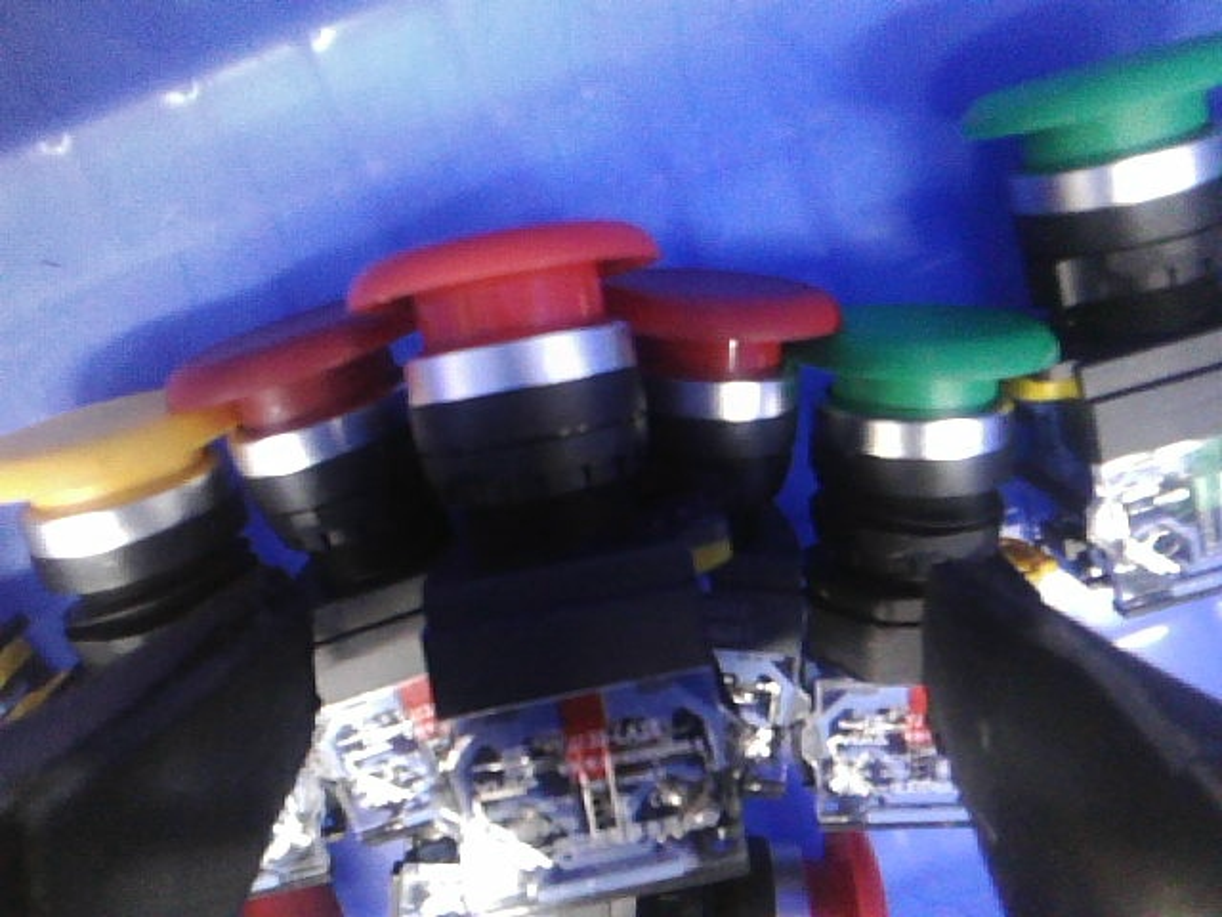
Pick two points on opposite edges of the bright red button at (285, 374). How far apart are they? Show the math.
Real size ≈ 3.2 cm
Edge pixels: (179, 410), (405, 335)
Size in pixels = √((405 - 179)² + (410 - 335)²) = 238 px
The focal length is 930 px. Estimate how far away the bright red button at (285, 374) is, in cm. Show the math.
Depth = focal length × real size / size in pixels = 930 × 3.2 / 238 = 12.5 cm
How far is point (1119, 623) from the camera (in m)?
0.170
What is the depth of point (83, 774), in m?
0.065
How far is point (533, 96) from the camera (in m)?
0.154
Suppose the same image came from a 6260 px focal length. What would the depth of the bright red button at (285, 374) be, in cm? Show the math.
Depth = focal length × real size / size in pixels = 6260 × 3.2 / 238 = 84.2 cm
